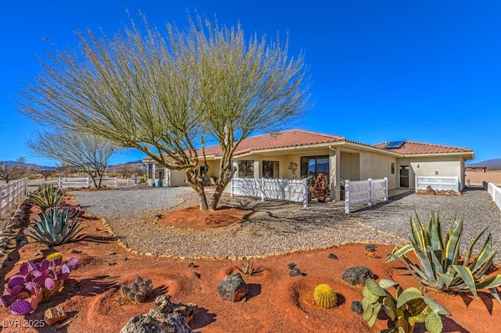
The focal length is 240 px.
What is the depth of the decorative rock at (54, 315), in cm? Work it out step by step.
Endpoints: (43, 319), (65, 311)
Actual span ≈ 24.6 cm
Apparent span = √((65 − 43)² + (319 − 311)²) = 23 px
Distance = focal length × actual span ÷ apparent span = 240 × 24.6 ÷ 23 = 256.7 cm
